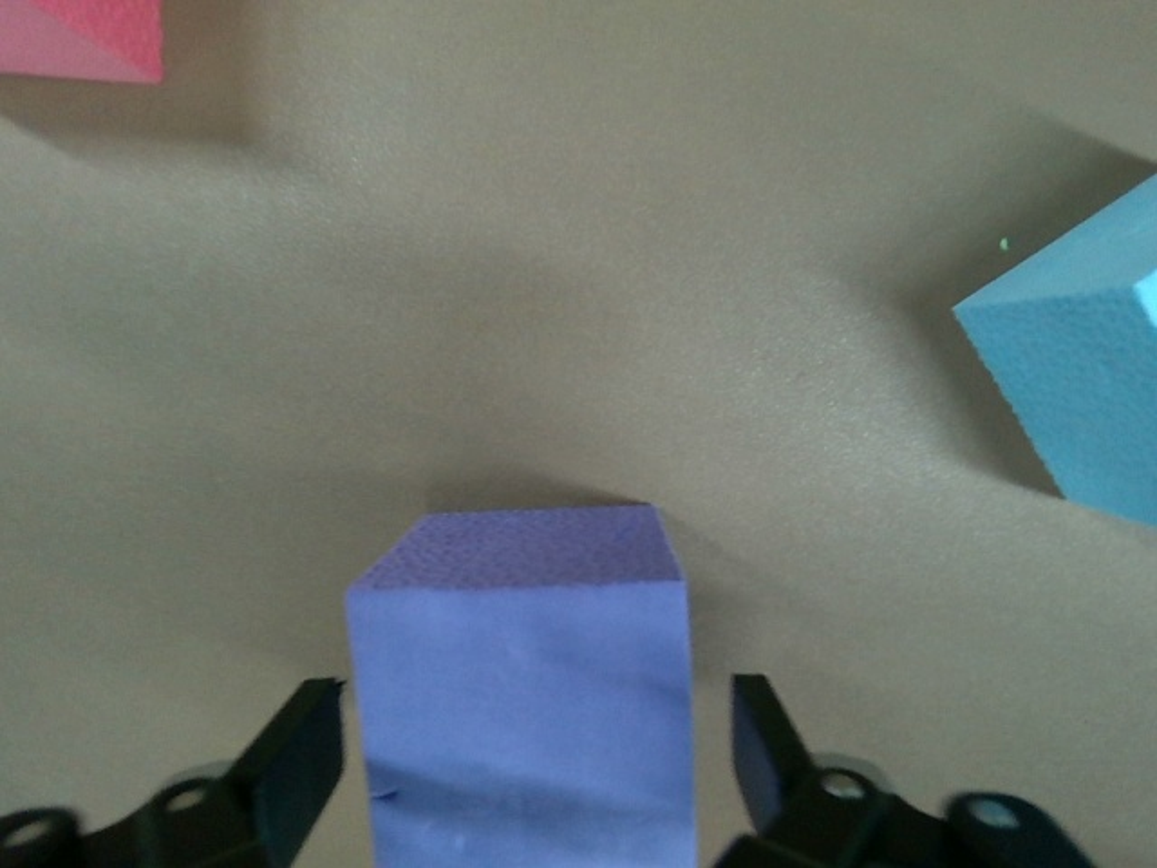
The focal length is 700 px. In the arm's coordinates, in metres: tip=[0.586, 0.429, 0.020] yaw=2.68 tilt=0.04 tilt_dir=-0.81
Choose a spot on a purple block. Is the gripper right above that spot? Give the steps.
Purple block: pixel (521, 679)
Spot straight below the gripper: (536, 691)
Offset right in the picture ~ 0.002 m
Offset up in the picture ~ 0.023 m
Picture right, in the arm's axes = (cos(yaw), sin(yaw)) = (cos(2.68), sin(2.68)) = (-0.895, 0.445)
Picture up, in the arm's axes = (-sin(yaw), cos(yaw)) = (-0.445, -0.895)
Move = offset right * picture right + offset up * picture up = 0.002 * (-0.895, 0.445) + 0.023 * (-0.445, -0.895) = (-0.012, -0.020) m
New position = tip + move = (0.586, 0.429) + (-0.012, -0.020) = (0.574, 0.409) m
Length of the move = sqrt((-0.012)**2 + (-0.020)**2) = 0.023 m
Lined up (within 0.02 m)? 0.023 >= 0.02, so no
